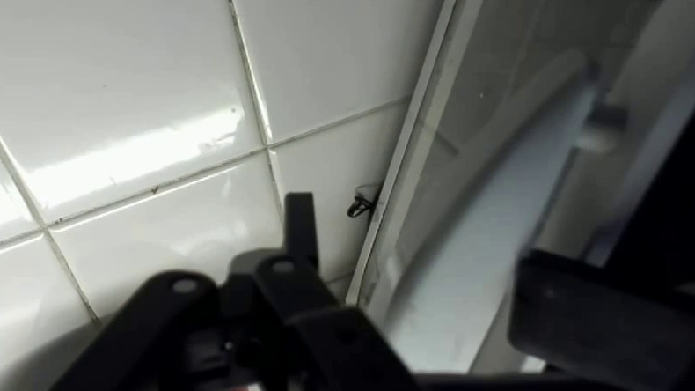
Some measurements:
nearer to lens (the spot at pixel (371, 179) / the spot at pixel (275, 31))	spot at pixel (275, 31)
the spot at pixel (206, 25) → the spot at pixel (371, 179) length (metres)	0.14
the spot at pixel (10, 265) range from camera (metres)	0.30
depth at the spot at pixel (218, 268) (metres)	0.36
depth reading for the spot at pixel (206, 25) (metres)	0.27
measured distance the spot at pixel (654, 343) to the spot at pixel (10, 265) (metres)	0.29
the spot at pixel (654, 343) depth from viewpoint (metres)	0.10
